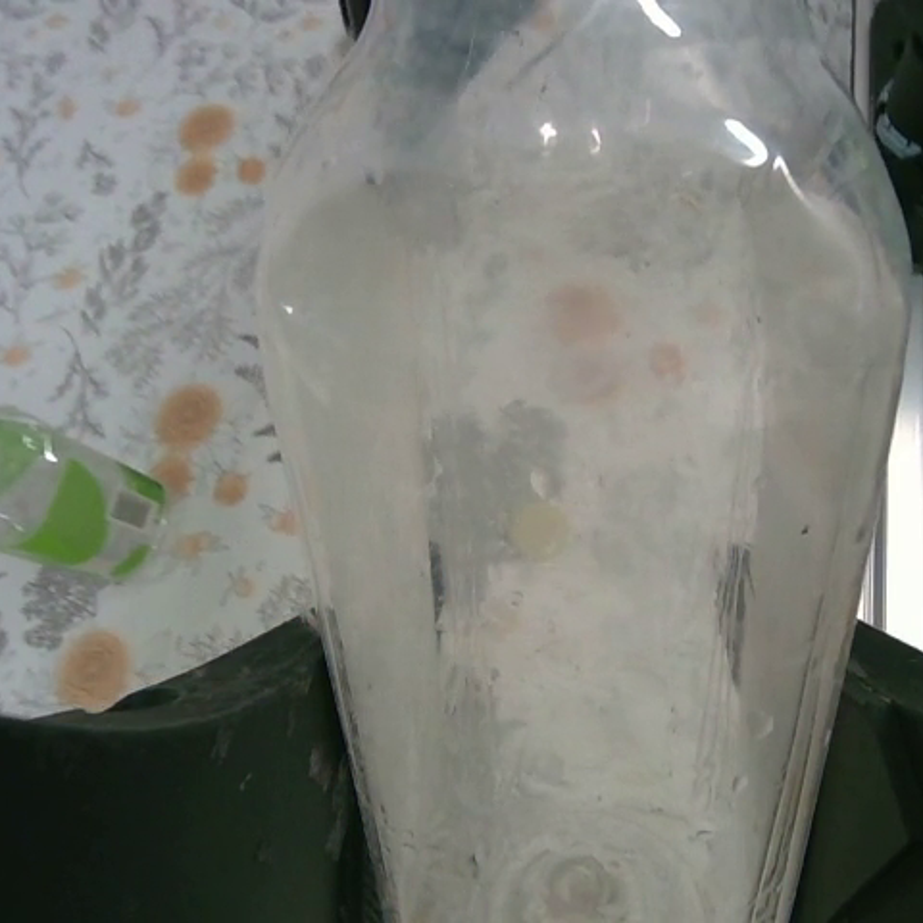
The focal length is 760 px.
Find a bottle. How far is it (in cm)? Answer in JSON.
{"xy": [49, 500], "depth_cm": 32.1}
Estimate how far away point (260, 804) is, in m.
0.067
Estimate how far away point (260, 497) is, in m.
0.418
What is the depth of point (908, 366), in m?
0.405
